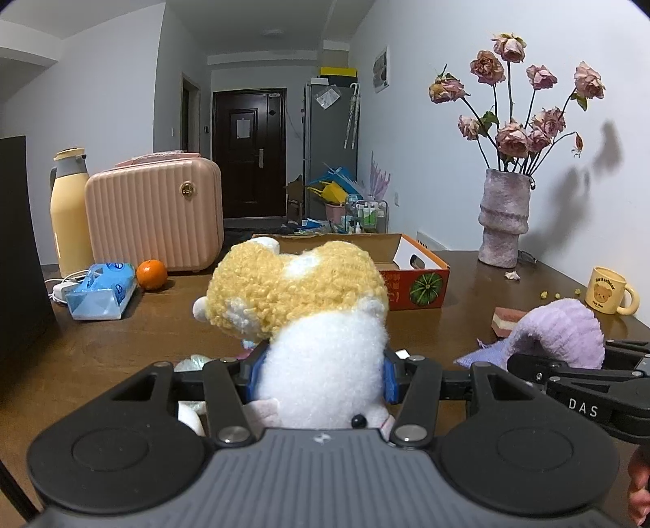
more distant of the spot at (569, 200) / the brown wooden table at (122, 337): The spot at (569, 200)
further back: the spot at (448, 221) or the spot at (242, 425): The spot at (448, 221)
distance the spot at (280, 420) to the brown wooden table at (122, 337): 39.4 cm
